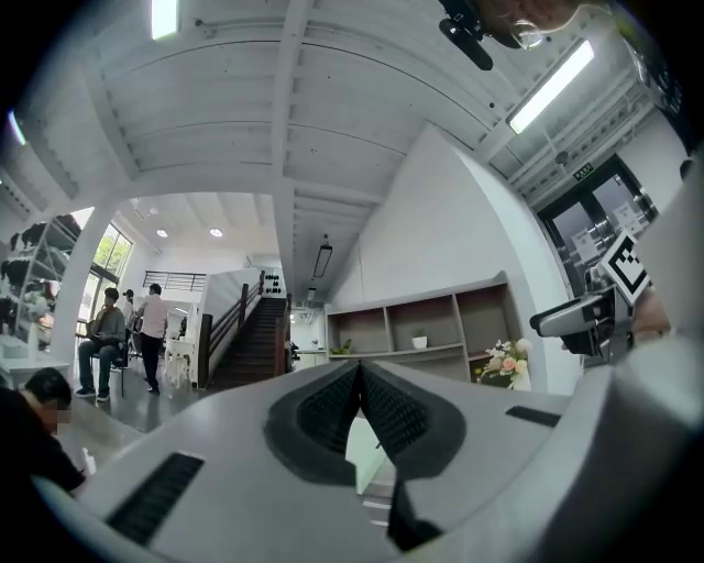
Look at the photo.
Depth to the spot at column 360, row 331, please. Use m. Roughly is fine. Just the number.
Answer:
0.89
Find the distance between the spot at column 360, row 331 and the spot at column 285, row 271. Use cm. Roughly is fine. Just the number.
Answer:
319
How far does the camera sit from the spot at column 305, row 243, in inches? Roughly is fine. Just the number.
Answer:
118
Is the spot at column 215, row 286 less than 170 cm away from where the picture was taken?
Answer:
no
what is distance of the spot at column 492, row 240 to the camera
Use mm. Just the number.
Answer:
731
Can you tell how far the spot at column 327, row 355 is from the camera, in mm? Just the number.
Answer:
779
